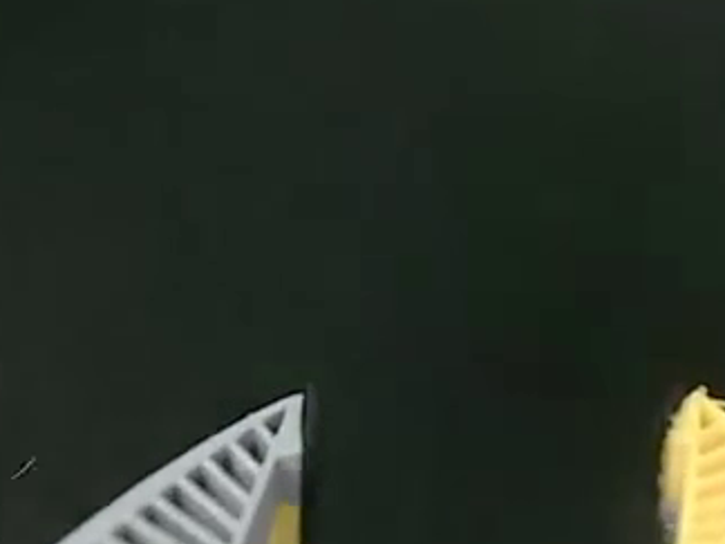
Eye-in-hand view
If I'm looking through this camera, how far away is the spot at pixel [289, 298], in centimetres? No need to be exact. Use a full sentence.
The spot at pixel [289, 298] appears at a camera distance of 33 cm.

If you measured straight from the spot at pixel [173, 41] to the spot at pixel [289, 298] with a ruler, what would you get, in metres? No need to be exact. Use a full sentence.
The spot at pixel [289, 298] lies at a distance from the spot at pixel [173, 41] of about 0.11 m.

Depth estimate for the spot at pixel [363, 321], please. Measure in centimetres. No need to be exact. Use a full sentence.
The spot at pixel [363, 321] is at a depth of 32 cm.

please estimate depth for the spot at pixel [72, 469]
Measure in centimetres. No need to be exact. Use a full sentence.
The spot at pixel [72, 469] is at a depth of 31 cm.

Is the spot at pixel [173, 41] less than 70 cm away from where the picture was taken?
Yep

